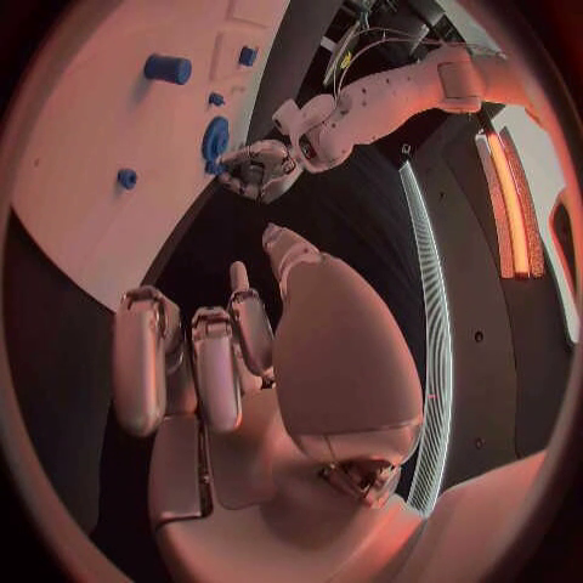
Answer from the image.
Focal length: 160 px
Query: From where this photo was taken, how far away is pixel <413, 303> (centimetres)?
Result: Its depth is about 114.5 cm.
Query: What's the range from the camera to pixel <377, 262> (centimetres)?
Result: Pixel <377, 262> sits about 105.7 cm away.
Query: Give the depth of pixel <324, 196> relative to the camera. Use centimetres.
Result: The camera is 100.4 cm from pixel <324, 196>.
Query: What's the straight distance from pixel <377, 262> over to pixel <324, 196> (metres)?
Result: It's about 0.523 m.
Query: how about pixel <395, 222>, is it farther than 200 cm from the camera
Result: nope
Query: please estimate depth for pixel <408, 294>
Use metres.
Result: Estimated at 1.140 m.
